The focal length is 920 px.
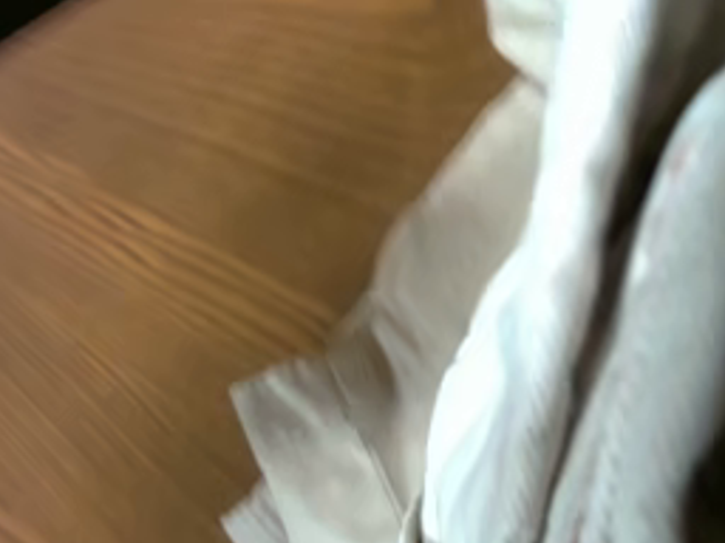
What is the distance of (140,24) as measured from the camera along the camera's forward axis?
1.600 feet

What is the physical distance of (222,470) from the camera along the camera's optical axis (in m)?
0.369

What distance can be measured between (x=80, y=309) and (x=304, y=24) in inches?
7.07

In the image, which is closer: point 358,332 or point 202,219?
point 358,332

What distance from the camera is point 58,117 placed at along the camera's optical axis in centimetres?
52.7

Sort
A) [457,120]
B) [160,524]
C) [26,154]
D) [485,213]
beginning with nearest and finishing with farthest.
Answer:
[485,213] < [457,120] < [160,524] < [26,154]

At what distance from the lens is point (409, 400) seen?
0.303 metres

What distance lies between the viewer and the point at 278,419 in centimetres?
34.4

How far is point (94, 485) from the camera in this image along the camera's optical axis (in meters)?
0.430

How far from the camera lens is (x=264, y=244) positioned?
1.248 feet

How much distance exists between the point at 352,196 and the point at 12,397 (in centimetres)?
24.4

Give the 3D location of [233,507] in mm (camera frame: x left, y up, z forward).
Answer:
(48, -91, 360)

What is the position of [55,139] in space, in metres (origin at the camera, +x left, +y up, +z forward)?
(0.157, 0.068, 0.524)

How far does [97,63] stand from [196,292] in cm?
16.7

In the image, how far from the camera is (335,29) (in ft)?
1.243

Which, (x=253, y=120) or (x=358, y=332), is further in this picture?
(x=253, y=120)

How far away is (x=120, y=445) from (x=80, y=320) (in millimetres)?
75

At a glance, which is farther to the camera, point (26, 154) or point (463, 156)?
point (26, 154)

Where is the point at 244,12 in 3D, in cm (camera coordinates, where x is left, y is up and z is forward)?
(4.9, 11.2, 42.6)

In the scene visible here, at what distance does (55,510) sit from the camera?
448mm

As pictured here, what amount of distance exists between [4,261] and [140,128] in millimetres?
128

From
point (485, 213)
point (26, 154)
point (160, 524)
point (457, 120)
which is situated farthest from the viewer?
point (26, 154)

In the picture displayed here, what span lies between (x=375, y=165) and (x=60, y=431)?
217 mm
